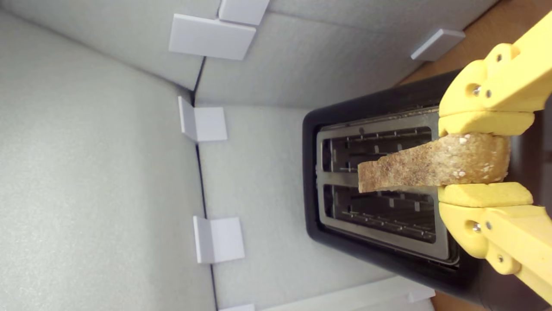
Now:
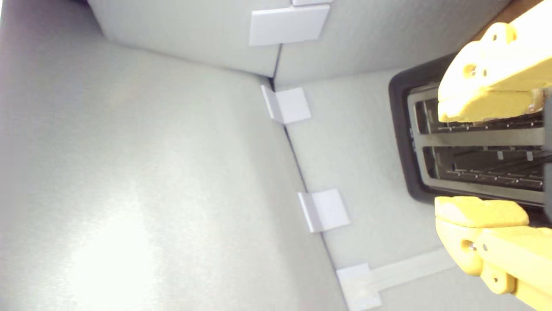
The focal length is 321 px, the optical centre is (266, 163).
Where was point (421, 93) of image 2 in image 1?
[330, 131]
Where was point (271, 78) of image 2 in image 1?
[192, 92]
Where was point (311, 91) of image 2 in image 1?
[231, 113]
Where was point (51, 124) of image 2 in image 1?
out of view
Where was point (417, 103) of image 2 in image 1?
[325, 141]
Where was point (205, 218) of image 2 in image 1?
[59, 229]
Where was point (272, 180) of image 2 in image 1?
[164, 198]
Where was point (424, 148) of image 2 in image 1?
[325, 186]
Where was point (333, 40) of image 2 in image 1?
[258, 67]
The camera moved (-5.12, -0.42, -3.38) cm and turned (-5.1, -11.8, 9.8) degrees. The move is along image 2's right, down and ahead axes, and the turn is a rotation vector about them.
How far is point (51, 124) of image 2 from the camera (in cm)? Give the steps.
In image 1: out of view, so can't triangulate
Depth ≈ 37.7 cm
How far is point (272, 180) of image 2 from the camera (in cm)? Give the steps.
In image 1: (164, 198)
Lens distortion: small
Without the rotation = (164, 198) rotated by (5.1, 11.8, -9.8) degrees = (238, 179)
Disparity in x = 238 - 272 = -34 px
Pixels from centre = 238 - 266 = -28 px
Depth = (focal length × move right - pixels from centre × move ahead) / disparity = (321 × (-5.12) - (-28) × (-3.38)) / (-34) = (-1643.52 - 94.64) / (-34) = -1738.16 / (-34) = 51.1 cm
